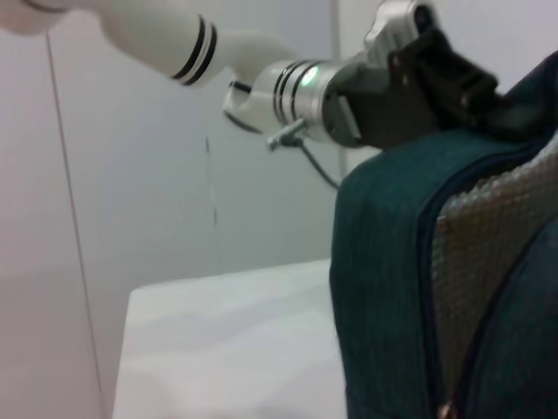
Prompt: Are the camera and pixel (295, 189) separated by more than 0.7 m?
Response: yes

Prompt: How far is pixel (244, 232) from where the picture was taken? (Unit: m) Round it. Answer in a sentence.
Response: As far as I can tell, pixel (244, 232) is 1.5 m from the camera.

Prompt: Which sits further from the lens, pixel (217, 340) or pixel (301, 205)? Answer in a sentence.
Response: Of pixel (301, 205) and pixel (217, 340), the one farther from the camera is pixel (301, 205).

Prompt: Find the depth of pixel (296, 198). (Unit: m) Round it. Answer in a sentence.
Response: The distance between the camera and pixel (296, 198) comes out to 1.5 m.

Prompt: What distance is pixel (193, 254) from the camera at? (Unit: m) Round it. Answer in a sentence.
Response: From where the picture was taken, pixel (193, 254) is about 1.5 m away.

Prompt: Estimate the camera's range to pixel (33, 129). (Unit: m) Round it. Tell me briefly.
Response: The range from the camera to pixel (33, 129) is 1.3 m.

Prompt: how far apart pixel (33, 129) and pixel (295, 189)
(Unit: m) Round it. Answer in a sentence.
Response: Pixel (295, 189) lies at a distance from pixel (33, 129) of about 0.7 m.

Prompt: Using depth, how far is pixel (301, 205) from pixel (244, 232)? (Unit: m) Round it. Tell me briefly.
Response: The straight-line distance between pixel (301, 205) and pixel (244, 232) is 0.2 m.

